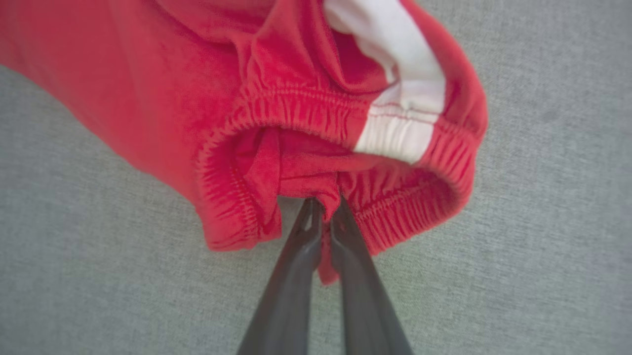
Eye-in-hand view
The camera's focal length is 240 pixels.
Operator: Check which of the spot at pixel <359, 77> and the spot at pixel <174, 198> is farther from the camera.
Robot: That would be the spot at pixel <174, 198>.
Operator: Check which of the spot at pixel <426, 337> and the spot at pixel <287, 20> is farther from the camera.
Robot: That would be the spot at pixel <426, 337>.
Operator: Check which of the gathered elastic waistband at <296, 106> and the spot at pixel <494, 274> is farther from the camera.
Robot: That would be the spot at pixel <494, 274>.
Operator: Check which of the spot at pixel <215, 164> and the spot at pixel <120, 337> is farther from the camera.
Robot: That would be the spot at pixel <120, 337>.
Operator: need distance the spot at pixel <494, 274> to the gathered elastic waistband at <296, 106>
Give it in cm.
Robot: I'd say 11.7 cm.
Operator: Find the distance between the spot at pixel <426, 337> and the spot at pixel <174, 198>. Give it in cm.
Robot: It comes to 13.8 cm.
